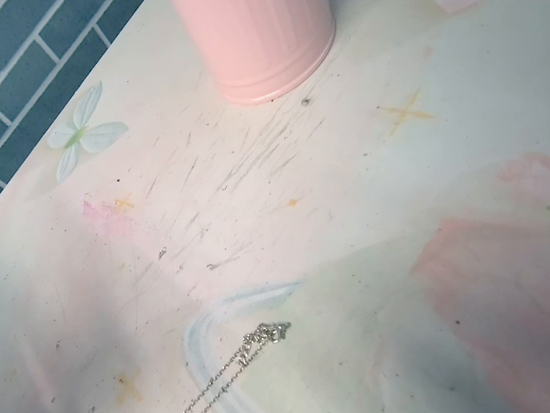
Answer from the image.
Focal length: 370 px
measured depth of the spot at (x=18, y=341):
9.8 inches.
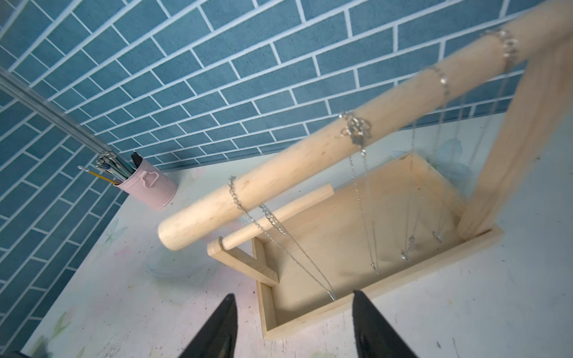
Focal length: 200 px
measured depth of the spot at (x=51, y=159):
23.3 inches.
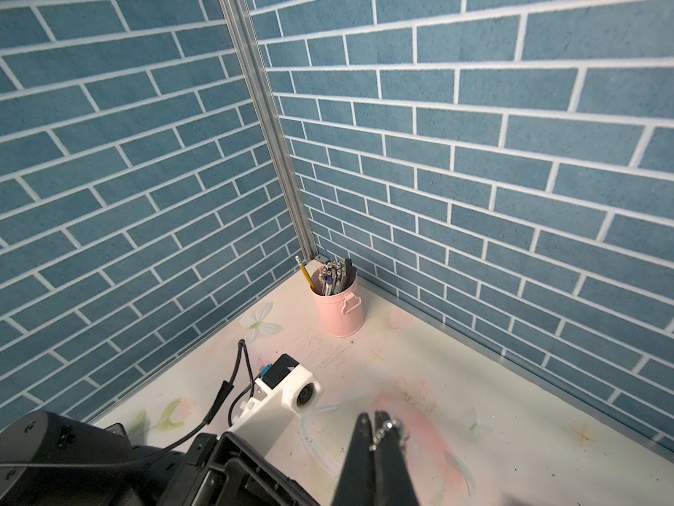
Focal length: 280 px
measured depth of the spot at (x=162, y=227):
23.4 inches.
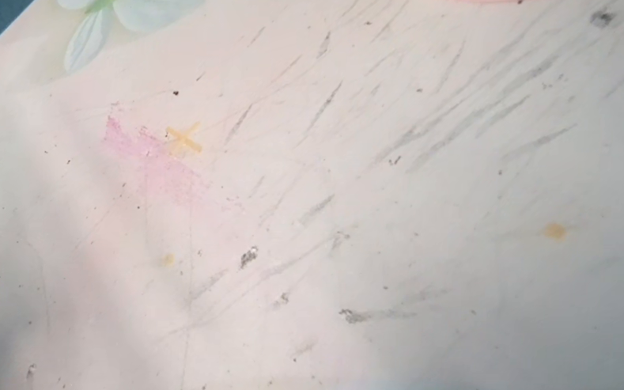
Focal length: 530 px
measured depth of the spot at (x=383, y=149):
8.2 inches.
